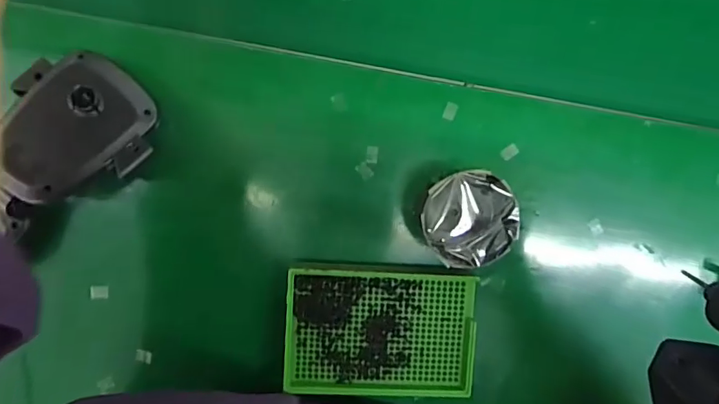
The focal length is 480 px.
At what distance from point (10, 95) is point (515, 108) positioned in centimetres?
34.3

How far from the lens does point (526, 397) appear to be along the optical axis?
0.378m

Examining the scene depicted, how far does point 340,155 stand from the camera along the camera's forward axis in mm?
356

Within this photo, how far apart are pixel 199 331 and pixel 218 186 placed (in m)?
0.117

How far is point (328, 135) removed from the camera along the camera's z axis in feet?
1.169

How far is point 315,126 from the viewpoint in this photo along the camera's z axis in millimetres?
356

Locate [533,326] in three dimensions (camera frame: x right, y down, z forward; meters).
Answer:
(0.140, 0.100, 0.382)

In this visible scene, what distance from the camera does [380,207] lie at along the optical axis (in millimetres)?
360

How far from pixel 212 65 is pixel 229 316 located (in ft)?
0.634

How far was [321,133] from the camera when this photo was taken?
357mm

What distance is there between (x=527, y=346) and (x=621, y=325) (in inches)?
2.81

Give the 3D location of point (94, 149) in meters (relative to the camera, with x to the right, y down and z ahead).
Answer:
(-0.169, -0.034, 0.308)

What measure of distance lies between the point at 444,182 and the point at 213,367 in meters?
0.232

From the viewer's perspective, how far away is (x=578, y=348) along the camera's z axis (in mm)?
367

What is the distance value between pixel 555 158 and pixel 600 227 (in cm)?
6.4

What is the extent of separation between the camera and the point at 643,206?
371mm

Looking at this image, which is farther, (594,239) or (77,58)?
(594,239)

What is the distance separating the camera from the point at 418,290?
1.159 ft

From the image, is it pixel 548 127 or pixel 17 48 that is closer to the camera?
pixel 17 48

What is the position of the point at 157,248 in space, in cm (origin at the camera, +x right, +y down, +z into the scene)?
(-16.0, 3.7, 38.2)
